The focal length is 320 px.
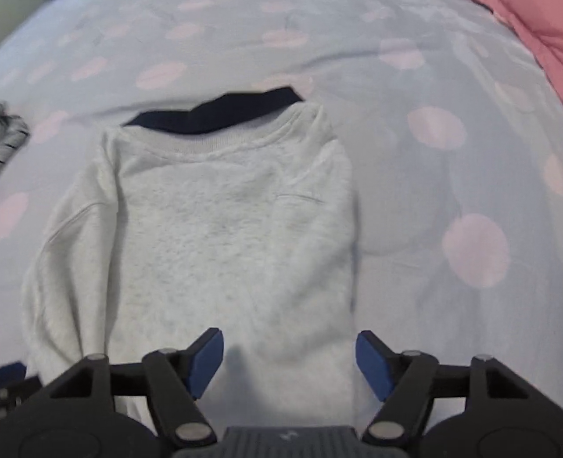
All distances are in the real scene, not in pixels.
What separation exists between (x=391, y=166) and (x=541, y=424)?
0.276 m

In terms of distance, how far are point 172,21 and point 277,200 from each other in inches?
19.58

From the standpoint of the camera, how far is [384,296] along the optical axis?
0.234 metres

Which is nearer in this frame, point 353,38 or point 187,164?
point 187,164

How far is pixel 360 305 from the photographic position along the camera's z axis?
0.232 m

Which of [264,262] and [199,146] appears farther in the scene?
[199,146]

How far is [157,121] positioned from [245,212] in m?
0.140

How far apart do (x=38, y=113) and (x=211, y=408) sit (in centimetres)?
51.3

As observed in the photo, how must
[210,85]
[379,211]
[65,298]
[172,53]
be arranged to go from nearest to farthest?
1. [65,298]
2. [379,211]
3. [210,85]
4. [172,53]

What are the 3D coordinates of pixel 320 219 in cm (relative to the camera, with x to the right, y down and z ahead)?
(2.8, -0.7, 23.3)

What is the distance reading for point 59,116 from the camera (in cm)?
38.3

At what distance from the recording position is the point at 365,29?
44.5cm

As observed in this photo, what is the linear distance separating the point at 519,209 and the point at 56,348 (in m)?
0.424

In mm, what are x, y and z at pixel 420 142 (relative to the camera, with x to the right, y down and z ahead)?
(142, -92, 312)

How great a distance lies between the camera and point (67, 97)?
0.411 metres

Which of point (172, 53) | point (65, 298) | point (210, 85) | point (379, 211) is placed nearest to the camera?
point (65, 298)

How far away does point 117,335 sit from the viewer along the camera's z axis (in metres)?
0.227

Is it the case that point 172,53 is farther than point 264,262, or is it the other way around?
point 172,53

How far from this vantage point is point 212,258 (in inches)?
9.98

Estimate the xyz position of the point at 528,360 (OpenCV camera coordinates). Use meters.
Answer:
(0.201, 0.102, 0.196)

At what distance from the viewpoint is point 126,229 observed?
27.3cm

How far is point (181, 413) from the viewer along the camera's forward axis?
0.197 feet

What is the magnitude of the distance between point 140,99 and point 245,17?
0.260 m
